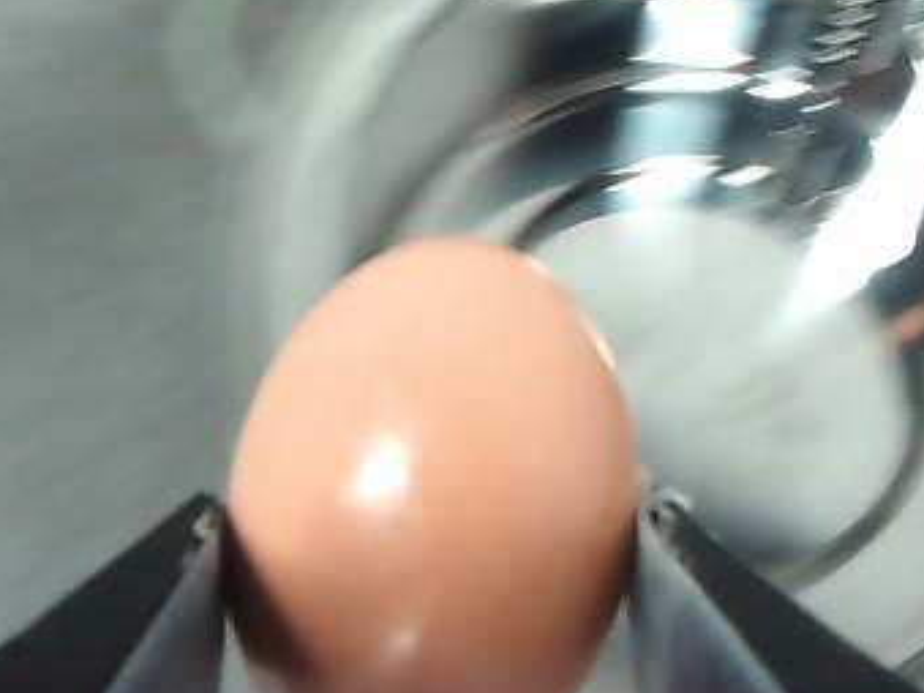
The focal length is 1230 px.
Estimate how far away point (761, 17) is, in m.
0.335
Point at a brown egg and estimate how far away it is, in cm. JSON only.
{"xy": [437, 478], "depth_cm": 11.0}
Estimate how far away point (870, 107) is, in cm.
33.6
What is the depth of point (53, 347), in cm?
41.2
